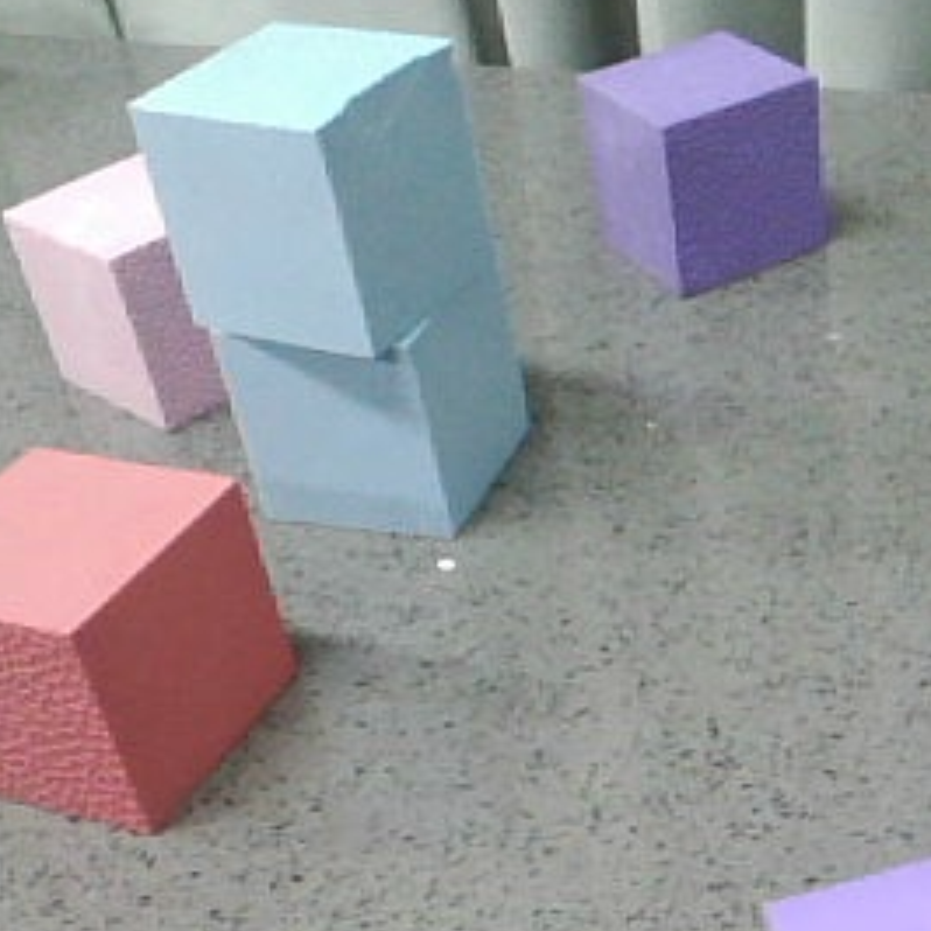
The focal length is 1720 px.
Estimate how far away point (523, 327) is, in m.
0.579
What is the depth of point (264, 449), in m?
0.485
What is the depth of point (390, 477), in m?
0.477
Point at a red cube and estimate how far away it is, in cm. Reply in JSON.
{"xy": [85, 638], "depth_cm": 36.9}
